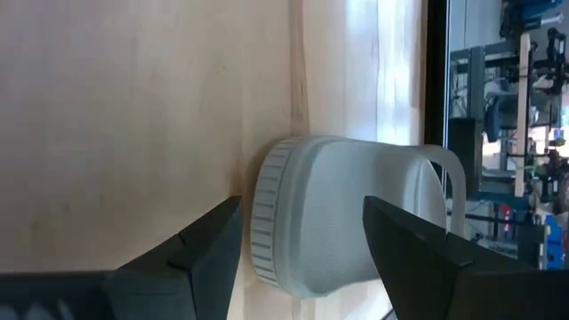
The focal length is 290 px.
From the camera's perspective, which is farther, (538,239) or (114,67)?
(538,239)

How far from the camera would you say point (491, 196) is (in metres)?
2.510

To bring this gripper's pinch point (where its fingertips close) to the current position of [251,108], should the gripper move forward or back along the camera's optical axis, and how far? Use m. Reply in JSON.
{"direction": "forward", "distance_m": 0.029}

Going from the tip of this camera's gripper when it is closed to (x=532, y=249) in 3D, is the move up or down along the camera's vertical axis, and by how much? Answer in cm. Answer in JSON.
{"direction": "down", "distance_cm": 73.7}

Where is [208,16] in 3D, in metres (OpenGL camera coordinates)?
(-0.031, 0.059, -0.119)

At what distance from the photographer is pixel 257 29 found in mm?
139

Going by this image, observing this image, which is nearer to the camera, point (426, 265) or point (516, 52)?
point (426, 265)

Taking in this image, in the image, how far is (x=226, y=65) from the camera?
127mm

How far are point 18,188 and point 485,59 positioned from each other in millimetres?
3245

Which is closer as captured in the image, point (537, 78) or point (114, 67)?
point (114, 67)

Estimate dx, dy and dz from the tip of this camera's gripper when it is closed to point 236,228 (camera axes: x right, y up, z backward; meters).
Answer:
(-0.025, -0.003, 0.021)

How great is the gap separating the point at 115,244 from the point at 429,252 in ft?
0.313

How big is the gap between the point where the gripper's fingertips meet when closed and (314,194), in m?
0.017

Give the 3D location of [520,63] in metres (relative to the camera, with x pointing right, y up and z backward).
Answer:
(1.973, 0.789, -2.389)

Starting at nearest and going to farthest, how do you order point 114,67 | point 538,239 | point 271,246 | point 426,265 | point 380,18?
point 426,265, point 114,67, point 271,246, point 380,18, point 538,239

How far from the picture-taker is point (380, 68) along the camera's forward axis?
0.244 metres

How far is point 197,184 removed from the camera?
11.8 centimetres

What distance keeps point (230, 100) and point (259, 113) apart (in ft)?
0.059

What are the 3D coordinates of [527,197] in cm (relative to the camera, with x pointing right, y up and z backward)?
(210.7, -34.2, -247.7)

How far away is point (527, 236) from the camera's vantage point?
2.408 metres

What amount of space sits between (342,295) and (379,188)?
106mm

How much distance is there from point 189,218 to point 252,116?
0.180 feet

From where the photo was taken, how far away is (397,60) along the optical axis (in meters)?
0.272

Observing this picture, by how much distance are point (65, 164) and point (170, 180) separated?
3.3 cm

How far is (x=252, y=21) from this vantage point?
0.136 m

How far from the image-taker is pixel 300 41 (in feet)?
0.538

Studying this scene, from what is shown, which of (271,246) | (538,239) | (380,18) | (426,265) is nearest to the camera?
(426,265)
